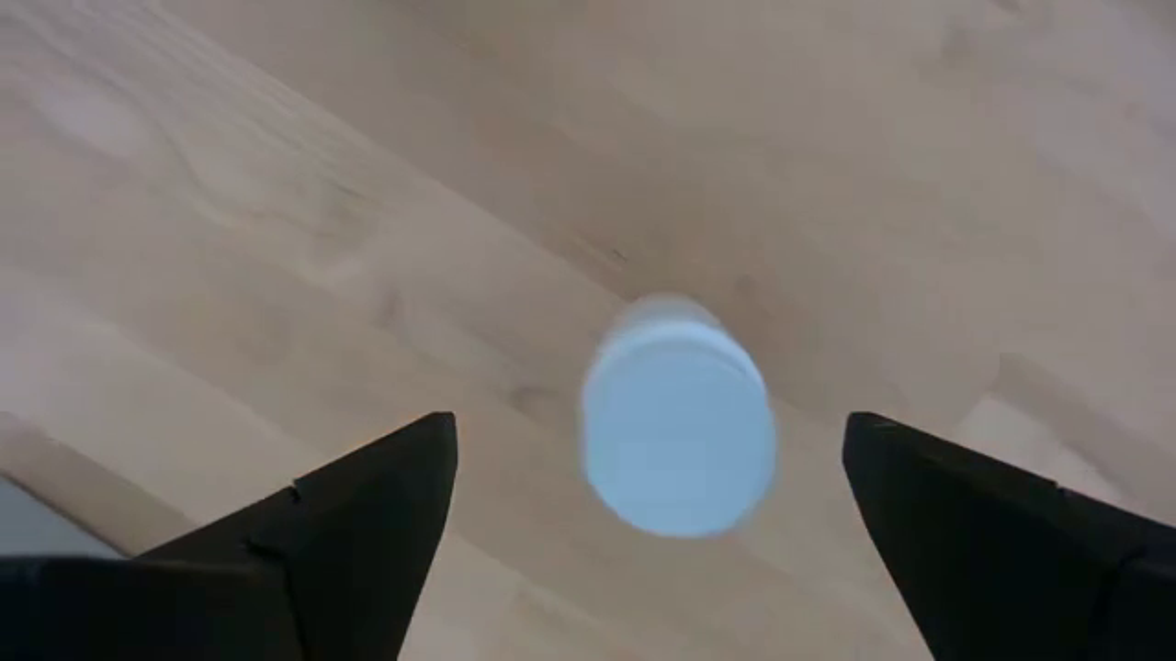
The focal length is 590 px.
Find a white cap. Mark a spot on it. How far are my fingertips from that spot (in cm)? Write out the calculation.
Where the fingertips would meet: pixel (649, 433), depth ≈ 10.9 cm
White cap: pixel (675, 410), depth ≈ 10.4 cm
Forward = object depth − fingertip depth = 10.4 − 10.9 = -0.5 cm
Right of the fingertips ≈ 0.4 cm
Down from the fingertips ≈ -0.5 cm
Distance = √(forward² + right² + down²) = √((-0.5)² + 0.4² + (-0.5)²) = 0.8 cm
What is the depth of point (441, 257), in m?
0.177
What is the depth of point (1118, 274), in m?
0.166
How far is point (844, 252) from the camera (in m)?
0.170
